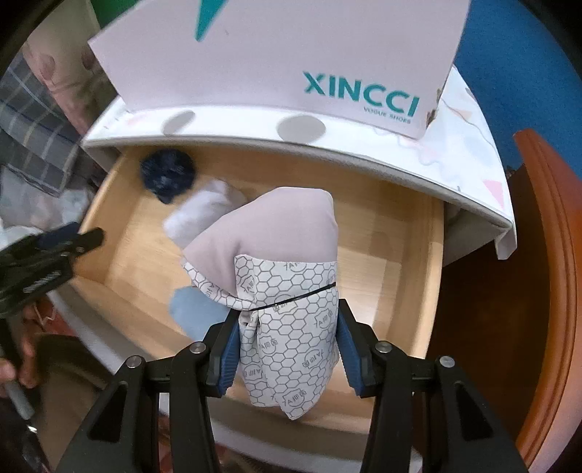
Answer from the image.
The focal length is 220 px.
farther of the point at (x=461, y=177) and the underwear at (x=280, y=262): point at (x=461, y=177)
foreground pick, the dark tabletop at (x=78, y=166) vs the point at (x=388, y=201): no dark tabletop in view
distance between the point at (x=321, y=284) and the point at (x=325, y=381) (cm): 5.6
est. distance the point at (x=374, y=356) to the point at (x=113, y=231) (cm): 36.5
